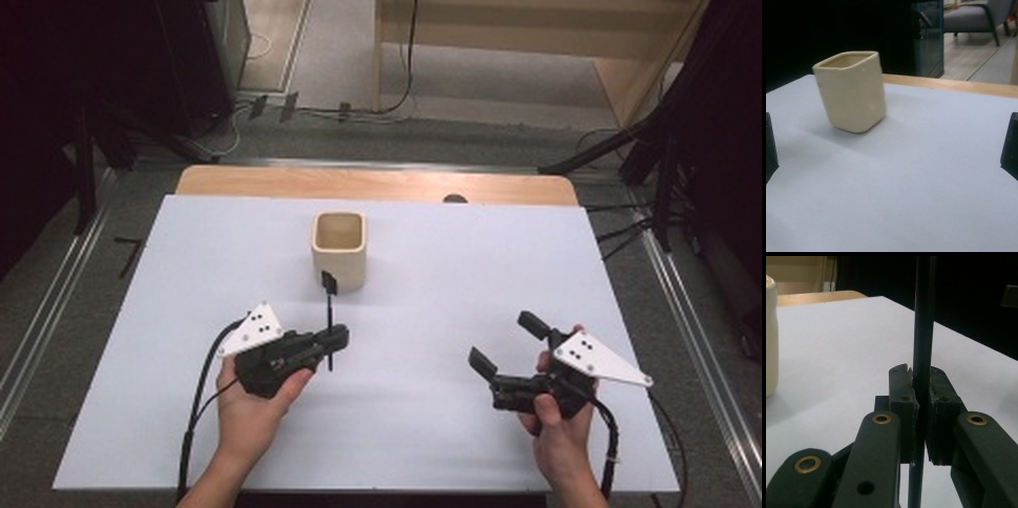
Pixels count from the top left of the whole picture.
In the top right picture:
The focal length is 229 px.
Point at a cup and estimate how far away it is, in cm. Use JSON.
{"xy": [853, 97], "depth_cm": 32.0}
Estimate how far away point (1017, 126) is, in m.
0.078
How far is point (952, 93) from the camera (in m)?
0.431
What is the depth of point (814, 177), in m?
0.290
